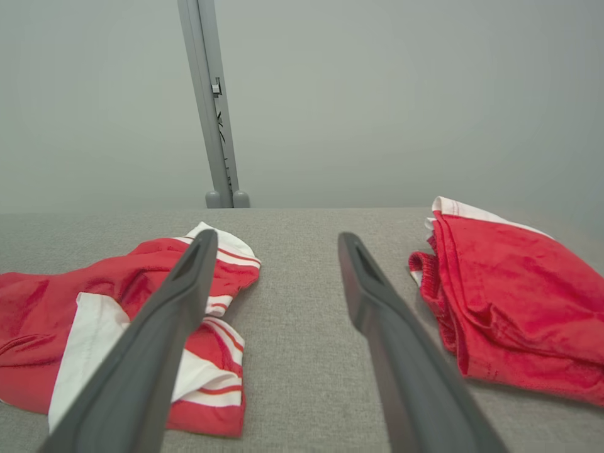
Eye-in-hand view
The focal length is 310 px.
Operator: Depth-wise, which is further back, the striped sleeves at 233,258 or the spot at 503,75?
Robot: the spot at 503,75
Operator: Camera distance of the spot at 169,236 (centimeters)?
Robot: 37.3 centimeters
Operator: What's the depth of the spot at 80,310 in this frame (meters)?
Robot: 0.207 meters
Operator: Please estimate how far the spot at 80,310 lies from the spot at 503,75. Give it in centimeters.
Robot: 73.3 centimeters
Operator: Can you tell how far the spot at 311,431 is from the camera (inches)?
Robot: 7.5 inches
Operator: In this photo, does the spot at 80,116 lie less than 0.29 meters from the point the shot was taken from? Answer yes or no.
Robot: no
